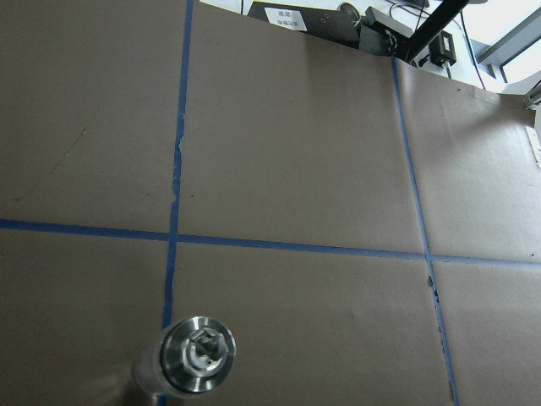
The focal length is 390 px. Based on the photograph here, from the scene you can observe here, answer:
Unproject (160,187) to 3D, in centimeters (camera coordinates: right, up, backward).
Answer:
(-13.9, 1.8, -48.9)

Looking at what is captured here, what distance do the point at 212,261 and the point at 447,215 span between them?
1.409ft

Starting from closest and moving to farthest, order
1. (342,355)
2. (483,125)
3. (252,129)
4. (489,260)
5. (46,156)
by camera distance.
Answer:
(46,156) → (342,355) → (252,129) → (489,260) → (483,125)

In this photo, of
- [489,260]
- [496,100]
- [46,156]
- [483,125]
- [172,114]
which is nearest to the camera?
[46,156]

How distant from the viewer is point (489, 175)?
2.522 feet

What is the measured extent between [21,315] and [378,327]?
42.7 centimetres

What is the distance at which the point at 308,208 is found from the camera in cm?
56.6

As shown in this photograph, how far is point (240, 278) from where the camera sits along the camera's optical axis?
1.595 ft

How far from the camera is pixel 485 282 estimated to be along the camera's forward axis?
0.655 m

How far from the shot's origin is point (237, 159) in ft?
1.804

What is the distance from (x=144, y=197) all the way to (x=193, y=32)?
0.289 meters

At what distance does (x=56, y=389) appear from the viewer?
0.371 m

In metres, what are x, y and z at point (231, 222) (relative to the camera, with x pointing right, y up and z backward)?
(-0.053, -0.027, -0.510)

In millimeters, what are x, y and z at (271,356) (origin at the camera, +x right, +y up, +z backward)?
(0, -184, -465)

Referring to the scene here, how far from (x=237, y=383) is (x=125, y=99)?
0.380m

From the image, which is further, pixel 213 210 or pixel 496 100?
pixel 496 100

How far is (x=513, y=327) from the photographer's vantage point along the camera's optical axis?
0.640 meters

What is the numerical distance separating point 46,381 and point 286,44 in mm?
592

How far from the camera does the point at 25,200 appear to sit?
422mm

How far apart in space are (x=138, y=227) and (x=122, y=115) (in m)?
0.154

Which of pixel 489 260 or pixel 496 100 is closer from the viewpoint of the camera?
pixel 489 260

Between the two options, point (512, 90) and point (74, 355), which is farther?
point (512, 90)

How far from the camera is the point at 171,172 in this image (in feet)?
1.648
